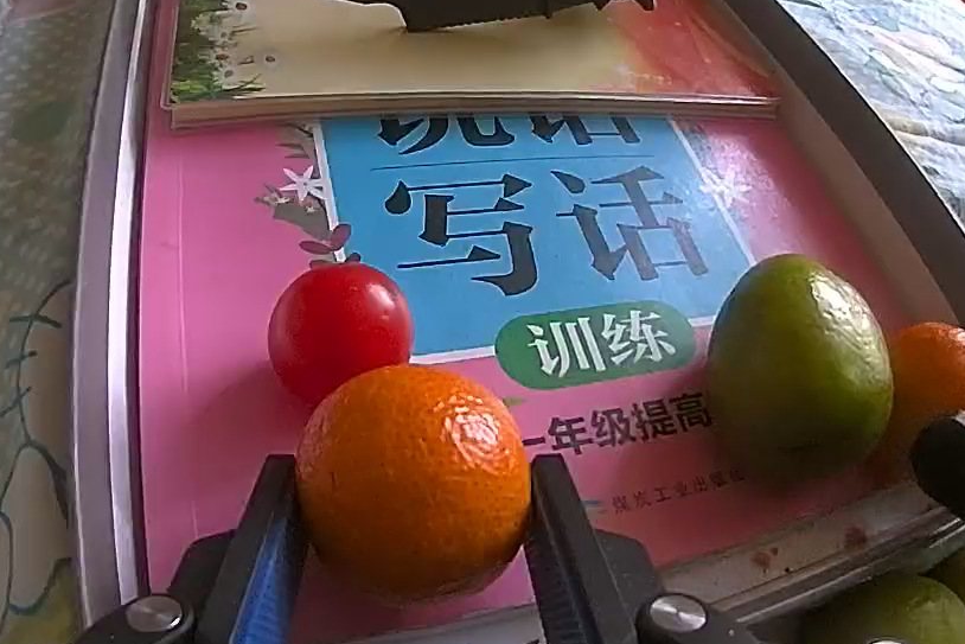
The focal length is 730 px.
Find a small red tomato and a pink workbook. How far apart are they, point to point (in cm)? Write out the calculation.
Small red tomato: at (337, 329), depth ≈ 13.2 cm
Pink workbook: at (215, 287), depth ≈ 16.2 cm
Offset across the image ≈ 3.3 cm
Depth offset = 16.2 - 13.2 = 3.0 cm
Distance = √(offset across the image² + depth offset²) = √(3.3² + 3.0²) = 4.5 cm
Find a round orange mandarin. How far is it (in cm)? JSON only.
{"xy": [414, 476], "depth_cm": 9.9}
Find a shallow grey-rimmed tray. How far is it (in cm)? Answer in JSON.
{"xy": [102, 216], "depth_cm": 14.3}
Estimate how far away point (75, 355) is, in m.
0.12
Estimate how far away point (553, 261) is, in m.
0.18
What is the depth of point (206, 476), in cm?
13.4
